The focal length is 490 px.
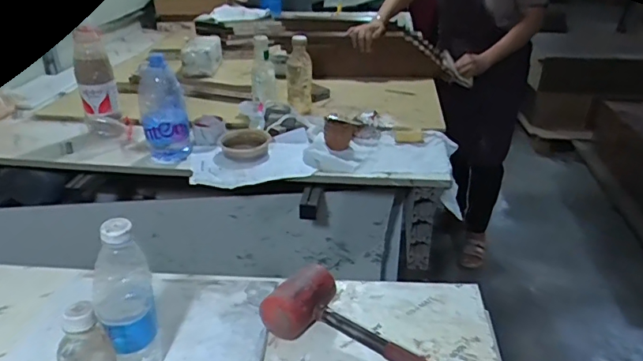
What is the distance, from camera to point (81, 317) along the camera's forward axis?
1.568 feet

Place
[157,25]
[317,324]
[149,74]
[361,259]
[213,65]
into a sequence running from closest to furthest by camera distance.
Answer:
[317,324]
[149,74]
[361,259]
[213,65]
[157,25]

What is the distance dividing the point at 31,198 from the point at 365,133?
3.000 feet

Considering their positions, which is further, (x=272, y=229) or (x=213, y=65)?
(x=213, y=65)

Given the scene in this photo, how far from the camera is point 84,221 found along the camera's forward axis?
1.198m

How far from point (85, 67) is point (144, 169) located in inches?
11.60

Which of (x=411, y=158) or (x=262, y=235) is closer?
(x=411, y=158)

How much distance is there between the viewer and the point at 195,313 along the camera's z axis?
69.6cm

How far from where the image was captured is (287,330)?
0.635 m

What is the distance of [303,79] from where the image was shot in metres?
1.300

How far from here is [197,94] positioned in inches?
56.61

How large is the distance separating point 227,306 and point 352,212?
2.153 ft

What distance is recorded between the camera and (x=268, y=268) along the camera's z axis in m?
1.405

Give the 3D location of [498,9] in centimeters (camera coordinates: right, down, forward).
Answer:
(50.7, -49.2, 140.3)

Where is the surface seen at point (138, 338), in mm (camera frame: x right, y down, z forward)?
(-211, 183, 565)

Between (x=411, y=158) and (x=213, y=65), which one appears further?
(x=213, y=65)

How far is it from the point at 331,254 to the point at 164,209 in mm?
487

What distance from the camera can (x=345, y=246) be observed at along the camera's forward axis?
4.648ft

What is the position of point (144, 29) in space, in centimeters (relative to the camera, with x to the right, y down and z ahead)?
(-79.5, -67.9, 220.2)

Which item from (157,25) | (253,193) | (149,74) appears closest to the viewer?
(149,74)

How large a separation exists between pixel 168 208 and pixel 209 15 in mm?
1034

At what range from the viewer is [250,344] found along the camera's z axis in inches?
25.22

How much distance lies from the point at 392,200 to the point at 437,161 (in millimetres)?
232
